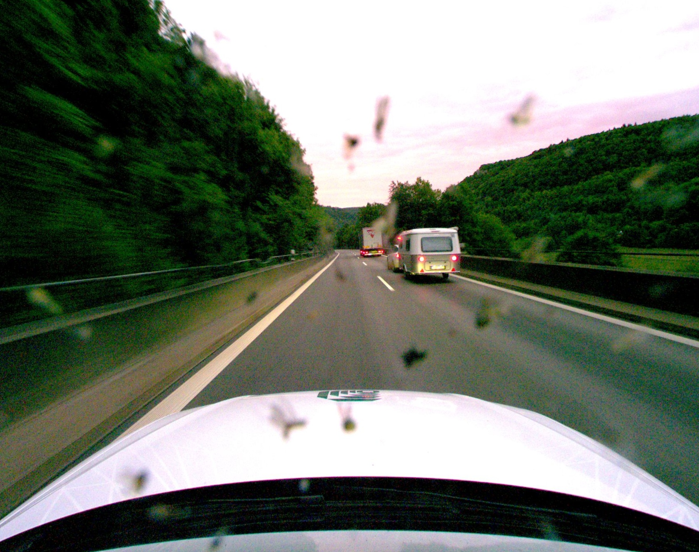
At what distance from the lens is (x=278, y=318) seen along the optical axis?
8430mm

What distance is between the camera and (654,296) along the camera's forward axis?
778 centimetres

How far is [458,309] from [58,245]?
933 cm

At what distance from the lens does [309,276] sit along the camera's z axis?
2012 centimetres

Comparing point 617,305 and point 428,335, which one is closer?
point 428,335

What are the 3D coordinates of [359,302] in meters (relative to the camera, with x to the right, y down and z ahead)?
(0.26, 0.70, 10.39)

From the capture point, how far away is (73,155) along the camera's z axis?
15.4m

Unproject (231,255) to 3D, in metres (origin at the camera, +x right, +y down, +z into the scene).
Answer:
(-9.94, -1.76, 31.54)

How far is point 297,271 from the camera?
20.7 metres

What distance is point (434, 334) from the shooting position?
6713 millimetres

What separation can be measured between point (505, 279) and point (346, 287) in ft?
19.5

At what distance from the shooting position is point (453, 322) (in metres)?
7.63

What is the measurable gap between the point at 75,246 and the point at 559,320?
10620mm

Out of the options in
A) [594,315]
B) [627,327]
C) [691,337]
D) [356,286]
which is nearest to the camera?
[691,337]

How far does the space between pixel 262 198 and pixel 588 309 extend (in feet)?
133

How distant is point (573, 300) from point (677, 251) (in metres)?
2.41

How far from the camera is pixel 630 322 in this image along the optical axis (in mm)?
7217

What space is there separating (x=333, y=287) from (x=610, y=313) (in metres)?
9.12

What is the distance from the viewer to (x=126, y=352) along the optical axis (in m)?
4.69

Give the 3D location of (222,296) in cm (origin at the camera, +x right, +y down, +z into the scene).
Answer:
(-280, 43, 838)

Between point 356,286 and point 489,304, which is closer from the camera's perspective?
point 489,304

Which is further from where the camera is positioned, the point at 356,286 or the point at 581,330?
the point at 356,286

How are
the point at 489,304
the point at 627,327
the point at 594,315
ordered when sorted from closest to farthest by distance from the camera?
the point at 627,327
the point at 594,315
the point at 489,304
